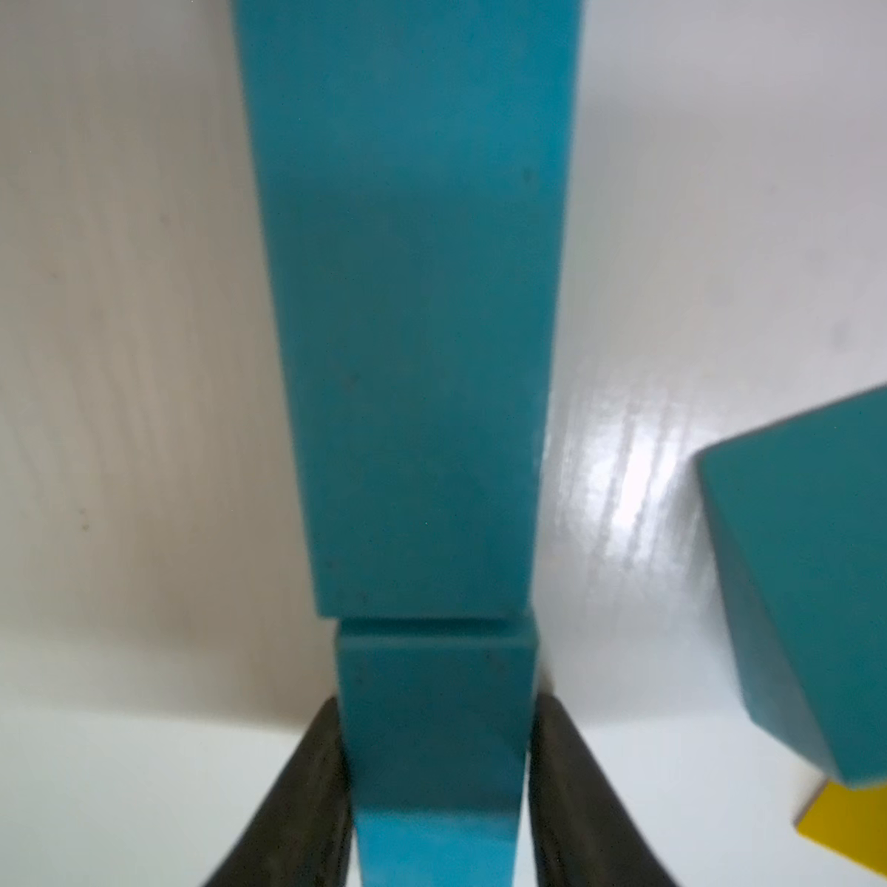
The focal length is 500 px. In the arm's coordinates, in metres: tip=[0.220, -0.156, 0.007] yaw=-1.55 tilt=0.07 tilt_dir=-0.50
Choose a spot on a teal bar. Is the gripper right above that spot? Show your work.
Teal bar: at (417, 441)
Spot straight below the gripper: (443, 722)
Gap right in the image ≈ -0.004 m
Gap up in the image ≈ 0.062 m
Image right, in the arm's axes = (cos(yaw), sin(yaw)) = (cos(-1.55), sin(-1.55)) = (0.021, -1.000)
Image up, in the arm's axes = (-sin(yaw), cos(yaw)) = (1.000, 0.021)
Move = gap right × image right + gap up × image up = -0.004 × (0.021, -1.000) + 0.062 × (1.000, 0.021) = (0.062, 0.005) m
New position = tip + move = (0.220, -0.156) + (0.062, 0.005) = (0.282, -0.151) m
Length of the move = √(0.062² + 0.005²) = 0.062 m
Lined up (within 0.02 m)? 0.062 ≥ 0.02, so no
